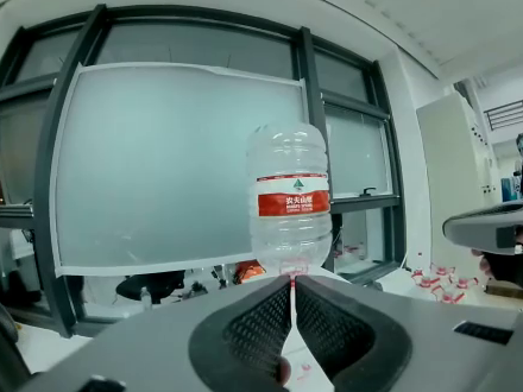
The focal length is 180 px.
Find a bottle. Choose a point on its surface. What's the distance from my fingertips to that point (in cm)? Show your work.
Where the fingertips would meet: at (301, 272), depth ≈ 11.0 cm
Bottle: at (291, 227), depth ≈ 42.1 cm
Forward = object depth - fingertip depth = 42.1 - 11.0 = 31.1 cm
Right of the fingertips ≈ -0.3 cm
Down from the fingertips ≈ 3.5 cm
Straight-line distance = √(forward² + right² + down²) = √(31.1² + (-0.3)² + 3.5²) = 31.3 cm
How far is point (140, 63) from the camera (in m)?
0.74
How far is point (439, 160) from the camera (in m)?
1.19
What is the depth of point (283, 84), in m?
1.16
